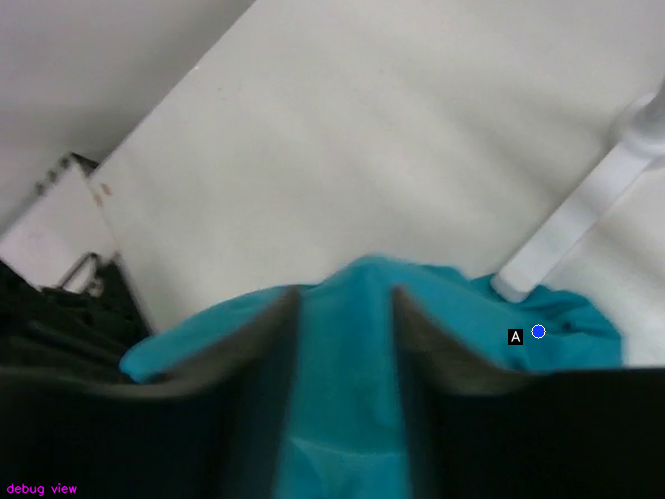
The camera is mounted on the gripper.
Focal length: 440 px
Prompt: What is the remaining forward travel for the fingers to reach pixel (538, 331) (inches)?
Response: 3.1 inches

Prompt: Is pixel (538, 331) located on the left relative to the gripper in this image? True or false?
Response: False

